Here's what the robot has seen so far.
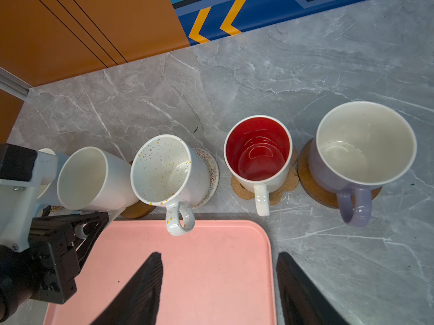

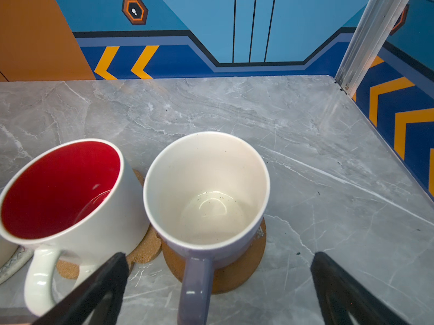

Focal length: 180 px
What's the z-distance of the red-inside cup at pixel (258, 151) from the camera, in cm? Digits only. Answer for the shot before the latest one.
29.9

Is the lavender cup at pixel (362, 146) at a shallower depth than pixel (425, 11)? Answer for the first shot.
Yes

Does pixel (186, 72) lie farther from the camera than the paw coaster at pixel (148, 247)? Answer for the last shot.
Yes

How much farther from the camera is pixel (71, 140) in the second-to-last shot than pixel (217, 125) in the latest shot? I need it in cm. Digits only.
16.0

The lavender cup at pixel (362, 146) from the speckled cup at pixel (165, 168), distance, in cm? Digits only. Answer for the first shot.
29.7

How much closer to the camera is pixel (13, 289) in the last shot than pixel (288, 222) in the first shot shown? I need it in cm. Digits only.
8.7

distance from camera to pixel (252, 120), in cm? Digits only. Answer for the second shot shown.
31.3

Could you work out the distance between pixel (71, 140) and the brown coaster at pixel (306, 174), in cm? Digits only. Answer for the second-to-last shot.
53.9

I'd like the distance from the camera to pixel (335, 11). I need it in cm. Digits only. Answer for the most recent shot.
34.1

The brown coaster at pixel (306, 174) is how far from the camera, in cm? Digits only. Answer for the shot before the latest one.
27.0

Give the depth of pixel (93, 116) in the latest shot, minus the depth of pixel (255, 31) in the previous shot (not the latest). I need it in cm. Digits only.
-7.4

